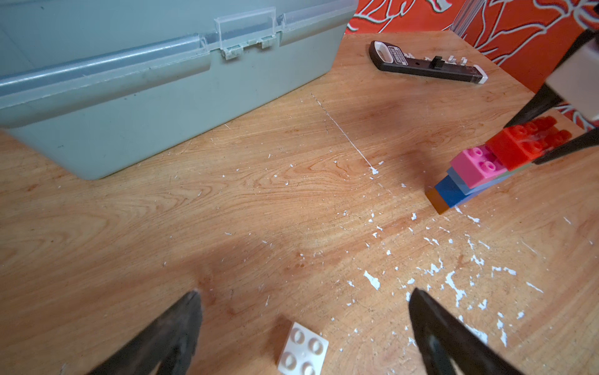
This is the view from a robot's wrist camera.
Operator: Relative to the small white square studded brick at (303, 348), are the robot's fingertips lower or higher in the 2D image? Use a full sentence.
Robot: The robot's fingertips are higher in the 2D image.
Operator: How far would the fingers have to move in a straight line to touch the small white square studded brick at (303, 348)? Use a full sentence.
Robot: The separation between the fingertips and the small white square studded brick at (303, 348) measures 10.3 centimeters.
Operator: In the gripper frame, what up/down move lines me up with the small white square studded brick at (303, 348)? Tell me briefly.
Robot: Move the gripper 9.9 centimeters down.
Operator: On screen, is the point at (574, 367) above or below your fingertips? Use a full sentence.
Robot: The point at (574, 367) appears below the fingertips in the image.
